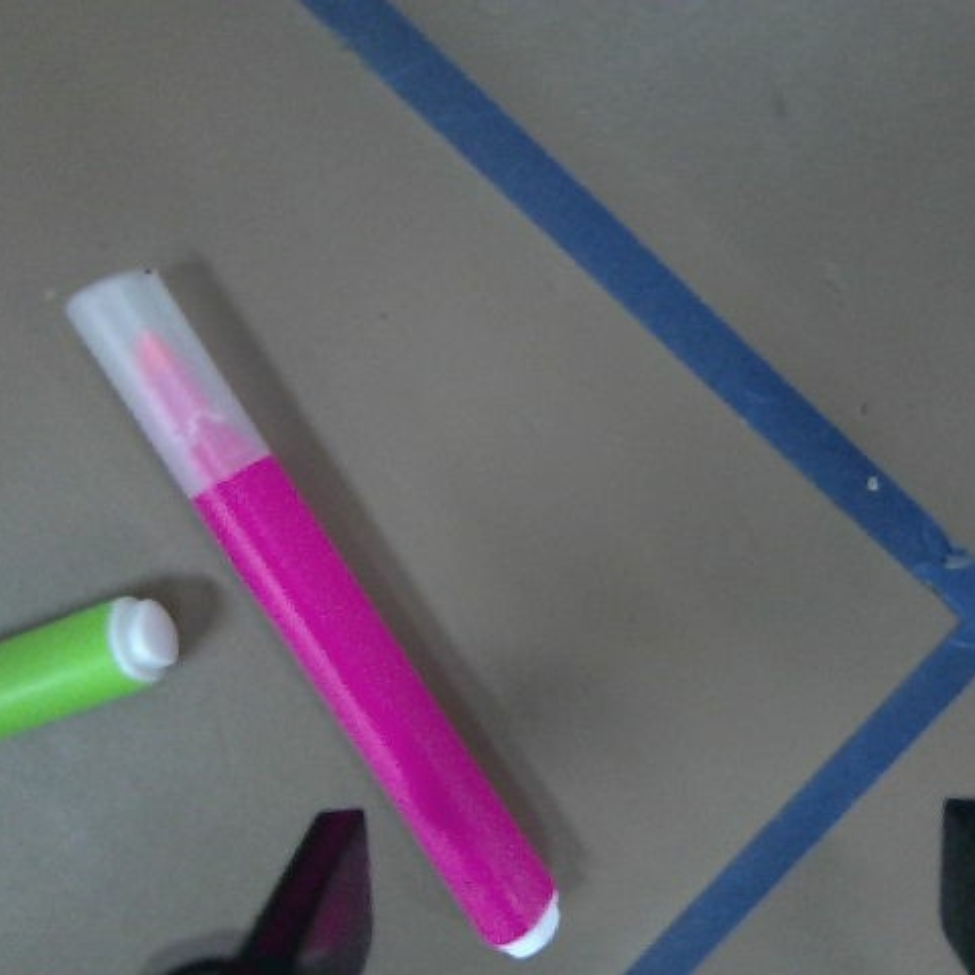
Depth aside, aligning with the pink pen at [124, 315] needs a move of 3 inches left and 3 inches up.
